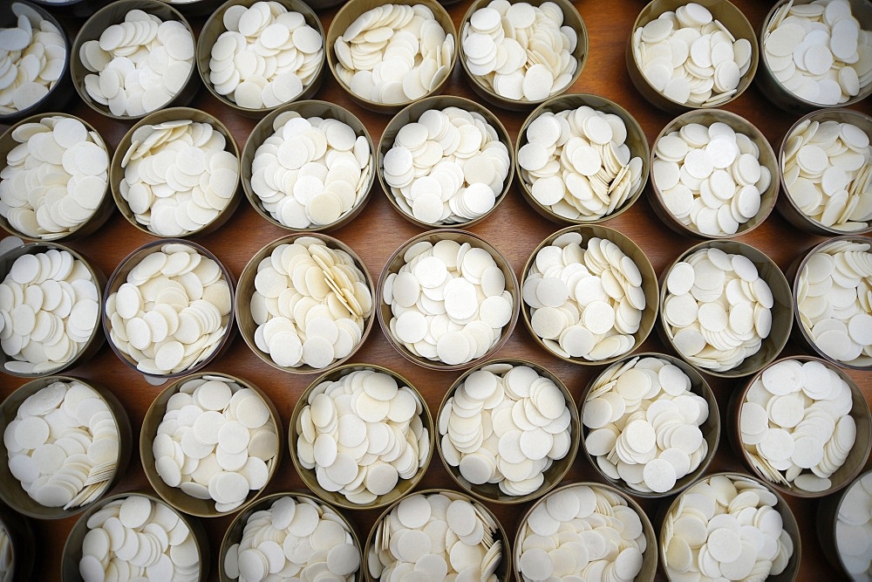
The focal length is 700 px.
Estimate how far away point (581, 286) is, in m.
0.62
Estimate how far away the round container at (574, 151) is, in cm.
63.3
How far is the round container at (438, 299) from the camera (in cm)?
61.6
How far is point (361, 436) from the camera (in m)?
0.61
